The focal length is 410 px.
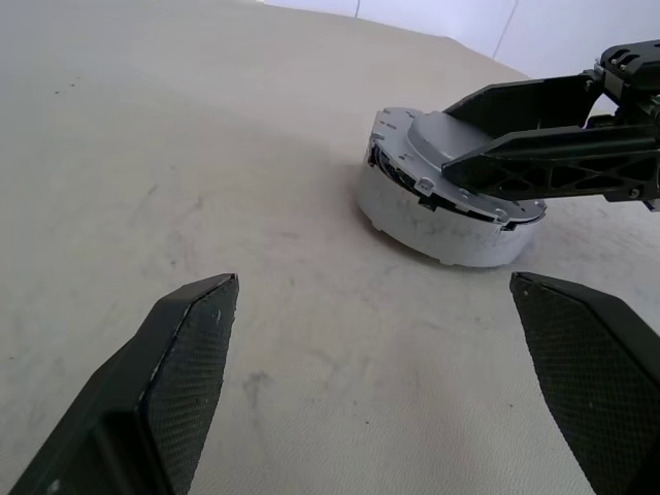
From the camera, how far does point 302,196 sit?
0.206 meters

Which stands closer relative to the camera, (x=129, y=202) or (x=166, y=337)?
(x=166, y=337)

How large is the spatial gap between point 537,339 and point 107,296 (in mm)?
125

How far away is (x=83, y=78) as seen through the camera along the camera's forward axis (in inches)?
10.23

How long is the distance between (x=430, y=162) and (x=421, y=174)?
0.013m

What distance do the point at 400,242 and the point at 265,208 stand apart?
2.58 inches

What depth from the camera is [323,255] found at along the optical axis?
0.172 m

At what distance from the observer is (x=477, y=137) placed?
7.92 inches

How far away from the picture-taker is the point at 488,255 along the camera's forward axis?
0.588ft

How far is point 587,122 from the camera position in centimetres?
18.8

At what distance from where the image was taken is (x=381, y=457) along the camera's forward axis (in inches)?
4.27

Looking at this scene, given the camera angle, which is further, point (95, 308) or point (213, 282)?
point (95, 308)

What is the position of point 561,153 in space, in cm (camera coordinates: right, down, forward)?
(8.2, -3.5, 14.6)

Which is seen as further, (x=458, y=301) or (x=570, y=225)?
(x=570, y=225)

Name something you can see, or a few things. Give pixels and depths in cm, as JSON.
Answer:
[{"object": "motor housing", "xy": [433, 221], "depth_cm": 17.1}]

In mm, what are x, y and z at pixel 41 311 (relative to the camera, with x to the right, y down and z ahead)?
(-88, 19, 120)

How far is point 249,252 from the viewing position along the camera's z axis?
0.534 ft

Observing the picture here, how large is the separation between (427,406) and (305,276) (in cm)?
6.5
